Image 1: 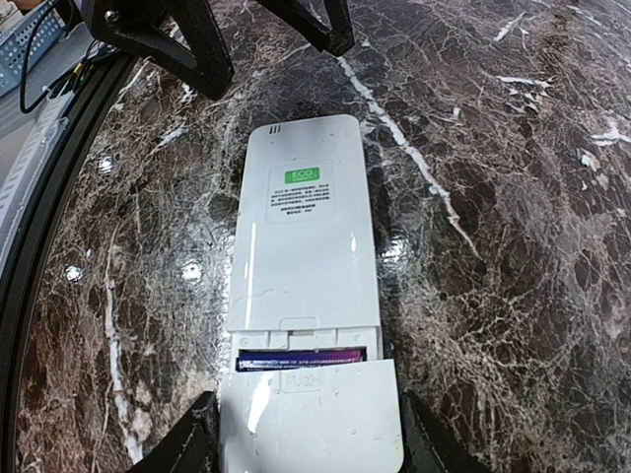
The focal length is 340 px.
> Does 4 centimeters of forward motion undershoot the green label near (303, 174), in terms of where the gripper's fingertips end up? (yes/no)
Yes.
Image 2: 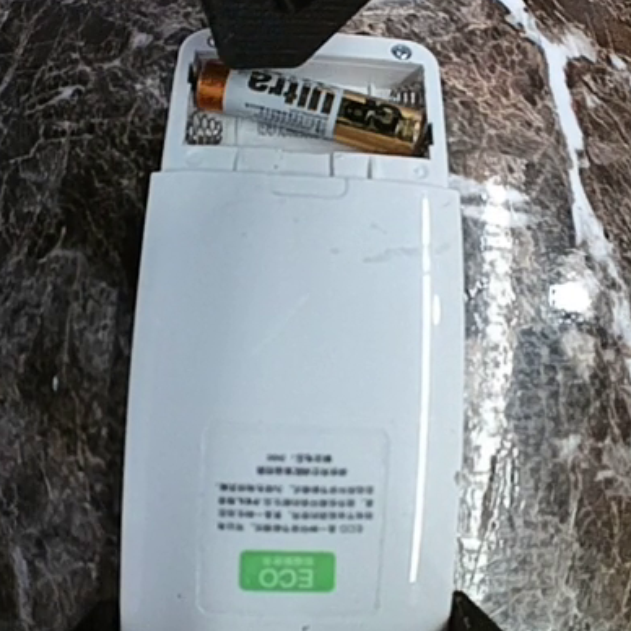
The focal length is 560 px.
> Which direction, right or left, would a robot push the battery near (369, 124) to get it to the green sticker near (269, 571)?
Left.
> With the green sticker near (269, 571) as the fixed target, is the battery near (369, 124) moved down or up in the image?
Down.
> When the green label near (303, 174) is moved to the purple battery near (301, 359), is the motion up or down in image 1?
Down.
